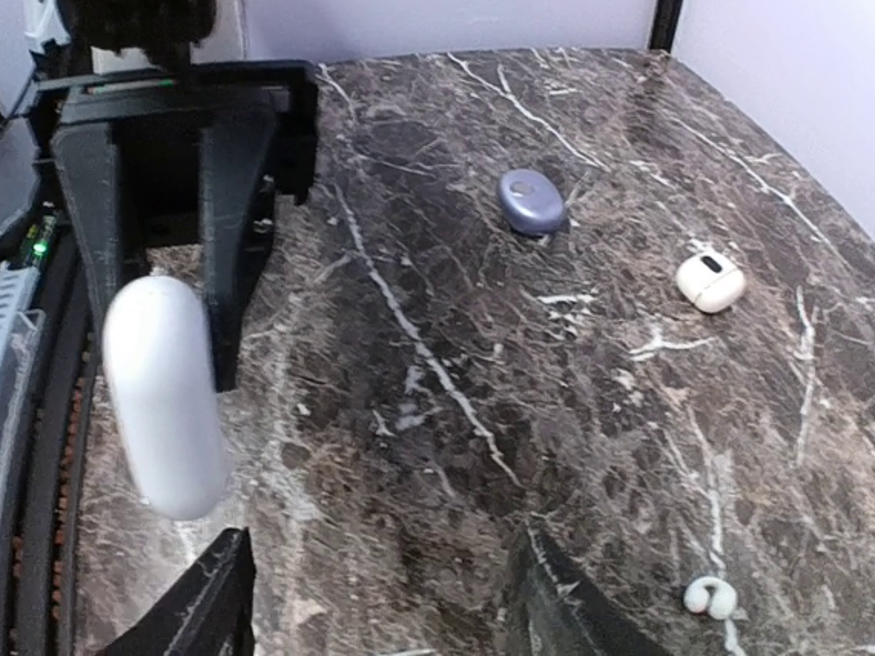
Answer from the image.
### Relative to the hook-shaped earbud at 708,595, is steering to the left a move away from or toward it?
away from

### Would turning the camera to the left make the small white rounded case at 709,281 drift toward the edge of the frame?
yes

